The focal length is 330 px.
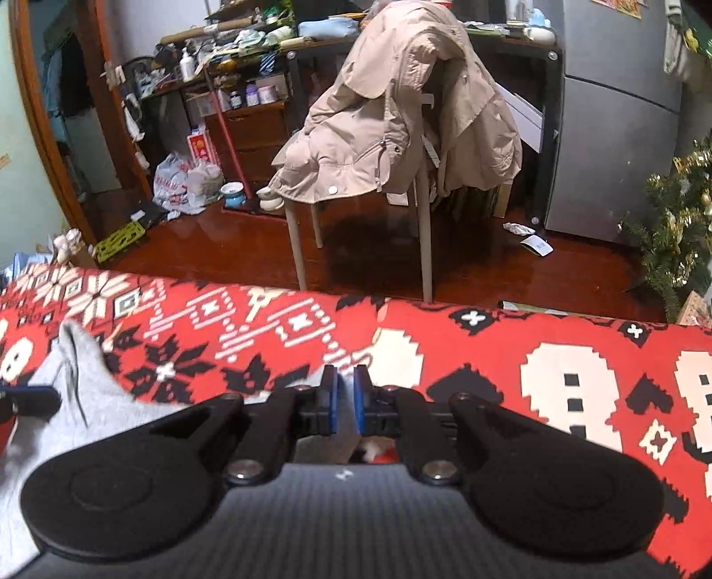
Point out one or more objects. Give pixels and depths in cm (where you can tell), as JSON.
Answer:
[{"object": "grey garment", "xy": [66, 401]}, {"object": "cluttered desk", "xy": [249, 67], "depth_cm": 121.7}]

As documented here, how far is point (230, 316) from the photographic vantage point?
24.1 cm

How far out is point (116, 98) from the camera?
1319mm

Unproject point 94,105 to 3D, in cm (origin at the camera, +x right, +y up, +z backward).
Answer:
(-213.7, 161.1, -188.4)

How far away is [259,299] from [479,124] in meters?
0.626

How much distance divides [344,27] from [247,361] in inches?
46.49

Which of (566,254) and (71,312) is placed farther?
(566,254)

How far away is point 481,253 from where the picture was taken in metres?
1.083

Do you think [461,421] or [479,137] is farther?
[479,137]

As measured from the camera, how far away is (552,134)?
86.7 cm

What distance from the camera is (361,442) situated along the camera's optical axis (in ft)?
0.473

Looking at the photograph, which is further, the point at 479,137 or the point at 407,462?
the point at 479,137

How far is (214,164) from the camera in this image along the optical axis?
1637 mm

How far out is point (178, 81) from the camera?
137.9 centimetres

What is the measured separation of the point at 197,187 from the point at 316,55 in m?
0.995

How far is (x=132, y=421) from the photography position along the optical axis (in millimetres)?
157

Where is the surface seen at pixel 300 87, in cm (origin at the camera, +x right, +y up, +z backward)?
(-16.2, 78.2, -108.2)

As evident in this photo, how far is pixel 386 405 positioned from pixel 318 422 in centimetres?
2.1
